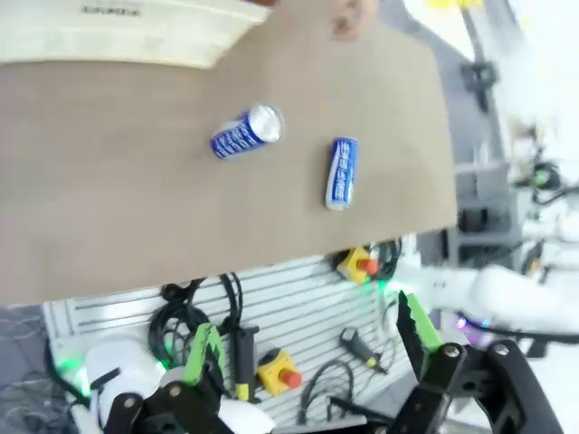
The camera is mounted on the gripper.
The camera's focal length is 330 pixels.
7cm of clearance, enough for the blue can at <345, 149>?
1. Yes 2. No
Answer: 1.
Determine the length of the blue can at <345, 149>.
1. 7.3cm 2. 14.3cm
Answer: 2.
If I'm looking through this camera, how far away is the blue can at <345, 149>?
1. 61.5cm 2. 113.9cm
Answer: 1.
